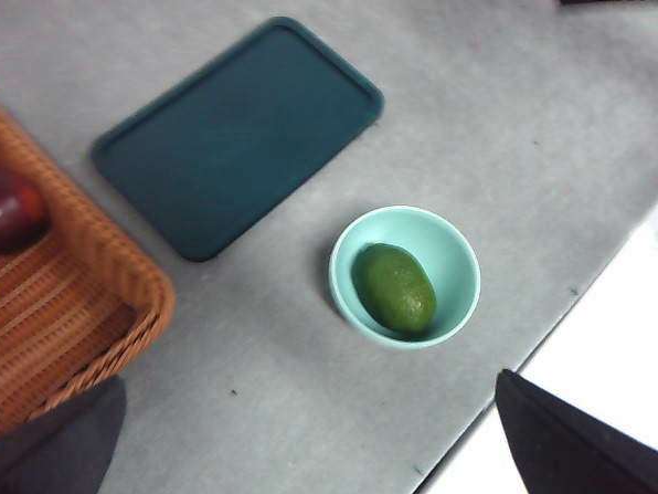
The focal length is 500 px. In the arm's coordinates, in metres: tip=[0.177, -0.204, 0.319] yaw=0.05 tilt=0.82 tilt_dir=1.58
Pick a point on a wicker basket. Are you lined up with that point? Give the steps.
Wicker basket: at (80, 303)
Going straight down, the gripper lands at: (301, 477)
Offset right in the image ~ -0.187 m
Offset up in the image ~ 0.134 m
Image right, in the arm's axes = (cos(yaw), sin(yaw)) = (cos(0.05), sin(0.05)) = (0.999, 0.050)
Image up, in the arm's axes = (-sin(yaw), cos(yaw)) = (-0.050, 0.999)
Move = offset right * image right + offset up * image up = -0.187 * (0.999, 0.050) + 0.134 * (-0.050, 0.999) = (-0.194, 0.125) m
New position = tip + move = (0.177, -0.204) + (-0.194, 0.125) = (-0.017, -0.079) m
Length of the move = sqrt((-0.194)**2 + 0.125**2) = 0.231 m
Lined up (within 0.02 m)? 0.231 >= 0.02, so no
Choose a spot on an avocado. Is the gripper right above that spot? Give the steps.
Avocado: at (391, 284)
Going straight down, the gripper lands at: (301, 477)
Offset right in the image ~ 0.071 m
Offset up in the image ~ 0.138 m
Image right, in the arm's axes = (cos(yaw), sin(yaw)) = (cos(0.05), sin(0.05)) = (0.999, 0.050)
Image up, in the arm's axes = (-sin(yaw), cos(yaw)) = (-0.050, 0.999)
Move = offset right * image right + offset up * image up = 0.071 * (0.999, 0.050) + 0.138 * (-0.050, 0.999) = (0.064, 0.141) m
New position = tip + move = (0.177, -0.204) + (0.064, 0.141) = (0.241, -0.063) m
Length of the move = sqrt(0.064**2 + 0.141**2) = 0.155 m
Lined up (within 0.02 m)? 0.155 >= 0.02, so no
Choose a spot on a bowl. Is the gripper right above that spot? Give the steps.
Bowl: at (428, 237)
Going straight down, the gripper lands at: (301, 477)
Offset right in the image ~ 0.111 m
Offset up in the image ~ 0.189 m
Image right, in the arm's axes = (cos(yaw), sin(yaw)) = (cos(0.05), sin(0.05)) = (0.999, 0.050)
Image up, in the arm's axes = (-sin(yaw), cos(yaw)) = (-0.050, 0.999)
Move = offset right * image right + offset up * image up = 0.111 * (0.999, 0.050) + 0.189 * (-0.050, 0.999) = (0.101, 0.194) m
New position = tip + move = (0.177, -0.204) + (0.101, 0.194) = (0.278, -0.010) m
Length of the move = sqrt(0.101**2 + 0.194**2) = 0.219 m
Lined up (within 0.02 m)? 0.219 >= 0.02, so no
